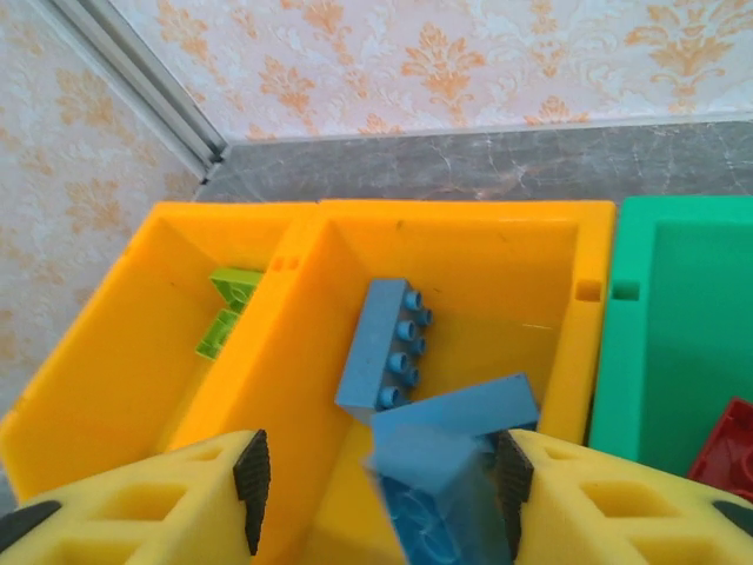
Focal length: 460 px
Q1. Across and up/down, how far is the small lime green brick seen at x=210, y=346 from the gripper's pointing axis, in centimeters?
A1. 10.6cm to the left, then 8.8cm down

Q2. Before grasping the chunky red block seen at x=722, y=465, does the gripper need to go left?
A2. no

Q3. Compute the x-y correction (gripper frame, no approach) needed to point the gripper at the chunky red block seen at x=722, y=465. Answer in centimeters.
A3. 11.3cm to the right, then 5.0cm down

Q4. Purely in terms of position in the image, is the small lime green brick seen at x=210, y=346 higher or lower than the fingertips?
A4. higher

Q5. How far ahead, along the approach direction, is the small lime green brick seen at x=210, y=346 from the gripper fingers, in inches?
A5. 6.6in

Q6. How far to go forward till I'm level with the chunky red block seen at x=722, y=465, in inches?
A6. 1.6in

